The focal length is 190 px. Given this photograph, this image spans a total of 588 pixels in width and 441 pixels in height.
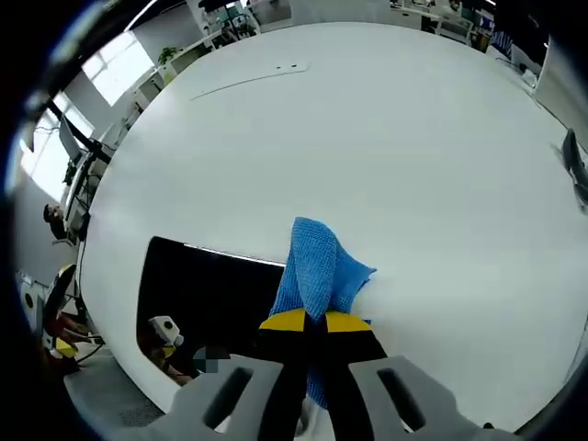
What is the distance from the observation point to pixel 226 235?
0.170m

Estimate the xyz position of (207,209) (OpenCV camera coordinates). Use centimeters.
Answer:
(-10.6, -1.6, 18.8)

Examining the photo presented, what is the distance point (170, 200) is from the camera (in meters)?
0.209

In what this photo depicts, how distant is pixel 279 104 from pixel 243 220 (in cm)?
17.7

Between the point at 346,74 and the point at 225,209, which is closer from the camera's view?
the point at 225,209

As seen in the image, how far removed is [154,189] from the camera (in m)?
0.230

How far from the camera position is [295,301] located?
112 millimetres

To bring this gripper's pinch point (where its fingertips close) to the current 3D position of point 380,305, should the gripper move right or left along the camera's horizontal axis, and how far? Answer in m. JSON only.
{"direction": "right", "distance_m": 0.043}

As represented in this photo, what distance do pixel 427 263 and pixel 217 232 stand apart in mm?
188

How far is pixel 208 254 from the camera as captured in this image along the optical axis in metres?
0.162

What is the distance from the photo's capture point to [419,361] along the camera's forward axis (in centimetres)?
10.0

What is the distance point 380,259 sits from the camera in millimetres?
137

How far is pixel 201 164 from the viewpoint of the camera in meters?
0.218

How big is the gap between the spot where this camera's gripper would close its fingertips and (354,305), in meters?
0.024

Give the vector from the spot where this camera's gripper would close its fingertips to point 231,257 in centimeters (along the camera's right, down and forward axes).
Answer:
(-7.5, -2.6, 2.8)

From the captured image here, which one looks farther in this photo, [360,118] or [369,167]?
[360,118]

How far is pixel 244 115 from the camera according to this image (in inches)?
9.45

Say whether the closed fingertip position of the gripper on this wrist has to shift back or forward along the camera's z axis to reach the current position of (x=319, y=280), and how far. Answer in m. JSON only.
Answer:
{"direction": "back", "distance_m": 0.020}

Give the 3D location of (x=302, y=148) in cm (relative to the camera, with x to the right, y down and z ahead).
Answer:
(-0.3, -7.8, 19.1)

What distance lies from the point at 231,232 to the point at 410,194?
0.165 meters

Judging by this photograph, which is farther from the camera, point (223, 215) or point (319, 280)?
point (223, 215)

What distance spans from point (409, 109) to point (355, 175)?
136 mm

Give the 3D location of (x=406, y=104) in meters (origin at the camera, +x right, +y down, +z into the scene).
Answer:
(0.133, -0.158, 0.194)

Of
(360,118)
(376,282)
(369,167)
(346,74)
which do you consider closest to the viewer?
(376,282)

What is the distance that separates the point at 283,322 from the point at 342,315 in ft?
0.104

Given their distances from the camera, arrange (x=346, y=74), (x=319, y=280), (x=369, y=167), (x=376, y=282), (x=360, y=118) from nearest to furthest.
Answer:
(x=319, y=280) → (x=376, y=282) → (x=369, y=167) → (x=360, y=118) → (x=346, y=74)
